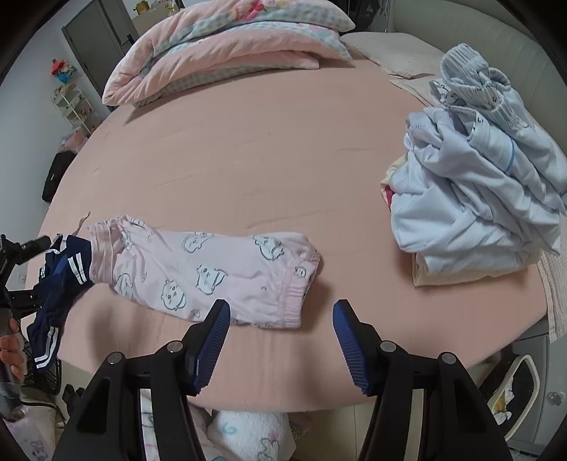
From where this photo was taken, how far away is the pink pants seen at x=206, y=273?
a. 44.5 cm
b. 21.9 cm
b
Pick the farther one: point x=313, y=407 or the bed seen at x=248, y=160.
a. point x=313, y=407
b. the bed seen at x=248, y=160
b
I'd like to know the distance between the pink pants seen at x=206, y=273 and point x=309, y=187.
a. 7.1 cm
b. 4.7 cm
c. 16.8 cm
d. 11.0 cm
c
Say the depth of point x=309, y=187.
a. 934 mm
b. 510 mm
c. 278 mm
c
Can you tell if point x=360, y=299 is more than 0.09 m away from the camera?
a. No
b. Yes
b
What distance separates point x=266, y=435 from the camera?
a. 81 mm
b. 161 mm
b
